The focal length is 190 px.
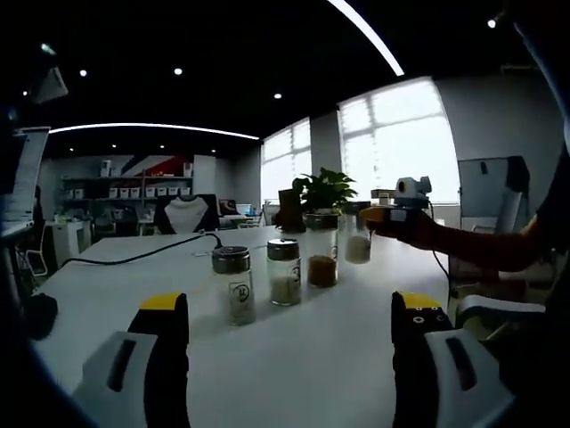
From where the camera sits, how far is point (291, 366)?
117 mm

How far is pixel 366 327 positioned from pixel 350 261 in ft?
0.588

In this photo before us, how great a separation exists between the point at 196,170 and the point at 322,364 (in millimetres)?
5420

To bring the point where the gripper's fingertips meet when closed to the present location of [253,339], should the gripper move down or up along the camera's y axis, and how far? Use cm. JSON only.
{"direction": "down", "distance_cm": 7.7}

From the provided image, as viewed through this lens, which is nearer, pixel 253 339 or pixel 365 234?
pixel 253 339

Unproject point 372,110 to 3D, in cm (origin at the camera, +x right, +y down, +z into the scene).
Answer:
(121.8, -153.5, 229.8)

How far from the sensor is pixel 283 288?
23.1 cm

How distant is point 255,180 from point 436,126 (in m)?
4.083

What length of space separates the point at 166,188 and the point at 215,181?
1.465 metres

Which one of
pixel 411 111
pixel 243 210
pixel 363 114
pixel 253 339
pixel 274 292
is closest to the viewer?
pixel 253 339

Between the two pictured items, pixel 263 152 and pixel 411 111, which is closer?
pixel 411 111

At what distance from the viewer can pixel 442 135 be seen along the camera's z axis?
1.580 metres

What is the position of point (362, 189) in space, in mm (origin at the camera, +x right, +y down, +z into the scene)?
(1034, -341, 2544)

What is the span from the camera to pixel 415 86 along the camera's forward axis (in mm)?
1703

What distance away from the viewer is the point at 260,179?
14.654 ft

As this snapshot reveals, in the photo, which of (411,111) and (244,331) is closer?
(244,331)

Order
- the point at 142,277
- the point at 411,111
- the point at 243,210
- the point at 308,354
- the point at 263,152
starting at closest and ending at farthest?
1. the point at 308,354
2. the point at 142,277
3. the point at 411,111
4. the point at 243,210
5. the point at 263,152

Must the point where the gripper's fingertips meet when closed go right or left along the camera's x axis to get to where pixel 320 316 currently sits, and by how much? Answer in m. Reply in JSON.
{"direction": "right", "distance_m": 0.038}

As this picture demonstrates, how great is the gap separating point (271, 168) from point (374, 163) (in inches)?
96.90

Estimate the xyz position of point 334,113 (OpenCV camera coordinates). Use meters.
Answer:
(0.731, -1.675, 2.783)

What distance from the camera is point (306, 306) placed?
0.757 feet

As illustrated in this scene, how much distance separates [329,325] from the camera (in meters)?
0.180

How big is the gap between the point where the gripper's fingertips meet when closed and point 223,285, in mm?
89

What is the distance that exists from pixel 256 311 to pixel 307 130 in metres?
3.570

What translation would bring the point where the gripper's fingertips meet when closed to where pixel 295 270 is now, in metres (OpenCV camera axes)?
(0.008, 0.024, 0.111)

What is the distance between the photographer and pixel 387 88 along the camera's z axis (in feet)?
6.644

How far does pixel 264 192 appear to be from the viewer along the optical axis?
14.431ft
